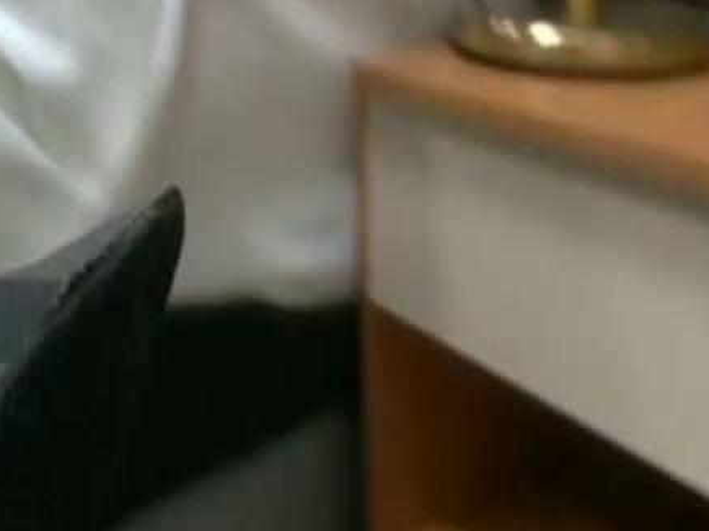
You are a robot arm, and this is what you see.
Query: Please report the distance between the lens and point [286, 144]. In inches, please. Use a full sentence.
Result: In this image, the depth of point [286, 144] is roughly 25.3 in.
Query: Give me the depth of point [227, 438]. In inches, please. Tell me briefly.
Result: The z-distance from the camera to point [227, 438] is 27.1 in.
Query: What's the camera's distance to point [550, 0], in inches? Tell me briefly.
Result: The image puts point [550, 0] at a depth of 26.3 in.
